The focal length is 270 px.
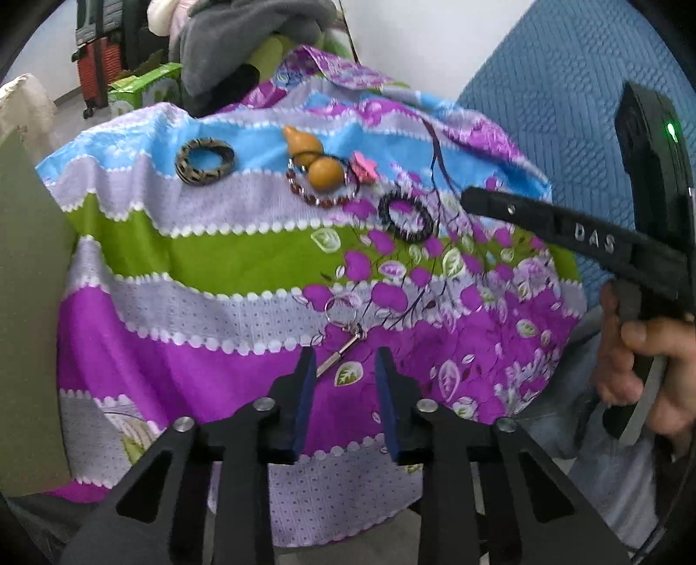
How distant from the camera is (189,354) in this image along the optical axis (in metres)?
0.11

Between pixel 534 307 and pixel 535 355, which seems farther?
pixel 534 307

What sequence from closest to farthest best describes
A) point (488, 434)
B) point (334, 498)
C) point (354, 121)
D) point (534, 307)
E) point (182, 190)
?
point (488, 434), point (334, 498), point (182, 190), point (534, 307), point (354, 121)

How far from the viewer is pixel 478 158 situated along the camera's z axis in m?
0.29

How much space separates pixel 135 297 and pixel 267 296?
0.08 metres

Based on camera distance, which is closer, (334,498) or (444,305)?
(334,498)

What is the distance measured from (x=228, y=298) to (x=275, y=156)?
0.13 m

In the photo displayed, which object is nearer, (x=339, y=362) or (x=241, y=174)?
(x=339, y=362)

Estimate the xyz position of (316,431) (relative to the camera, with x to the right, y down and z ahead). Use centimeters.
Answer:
(-1.4, 7.3, 12.0)

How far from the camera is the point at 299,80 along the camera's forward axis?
41.4 cm

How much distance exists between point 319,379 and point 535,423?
0.23 metres

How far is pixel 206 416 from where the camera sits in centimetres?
10.7

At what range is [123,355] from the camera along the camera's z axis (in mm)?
88

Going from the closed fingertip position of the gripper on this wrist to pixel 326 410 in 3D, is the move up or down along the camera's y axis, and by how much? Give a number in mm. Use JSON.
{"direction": "down", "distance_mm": 30}

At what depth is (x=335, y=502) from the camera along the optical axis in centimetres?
10.5

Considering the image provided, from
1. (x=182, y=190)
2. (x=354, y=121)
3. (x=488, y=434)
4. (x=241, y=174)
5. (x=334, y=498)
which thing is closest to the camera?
(x=488, y=434)

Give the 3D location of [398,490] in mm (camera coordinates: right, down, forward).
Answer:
(31, 116, 118)

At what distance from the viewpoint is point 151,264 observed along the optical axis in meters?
0.12

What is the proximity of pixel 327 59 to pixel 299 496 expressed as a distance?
0.61m

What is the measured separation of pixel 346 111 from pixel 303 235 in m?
0.19

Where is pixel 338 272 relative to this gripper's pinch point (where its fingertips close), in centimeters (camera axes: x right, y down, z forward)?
(-0.4, -4.4, 4.3)

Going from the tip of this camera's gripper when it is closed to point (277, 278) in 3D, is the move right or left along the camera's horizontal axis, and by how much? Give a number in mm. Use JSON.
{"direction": "left", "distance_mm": 40}

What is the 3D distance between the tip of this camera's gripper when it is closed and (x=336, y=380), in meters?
0.02

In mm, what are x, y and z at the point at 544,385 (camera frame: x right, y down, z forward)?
(190, 94, 189)

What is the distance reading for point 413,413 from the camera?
74 millimetres

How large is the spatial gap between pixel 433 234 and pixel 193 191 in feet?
0.64

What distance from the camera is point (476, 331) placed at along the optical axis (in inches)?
7.18
